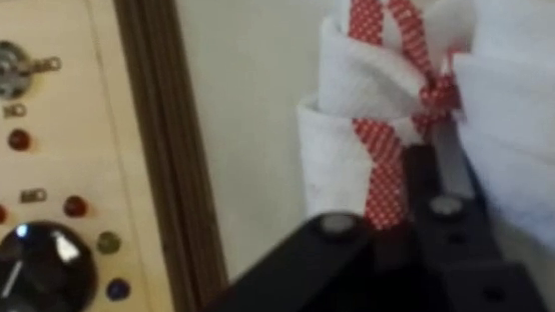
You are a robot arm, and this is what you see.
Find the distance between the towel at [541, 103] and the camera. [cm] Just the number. 12.8
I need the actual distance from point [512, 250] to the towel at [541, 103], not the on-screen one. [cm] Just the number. 2.8
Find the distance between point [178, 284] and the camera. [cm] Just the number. 19.2
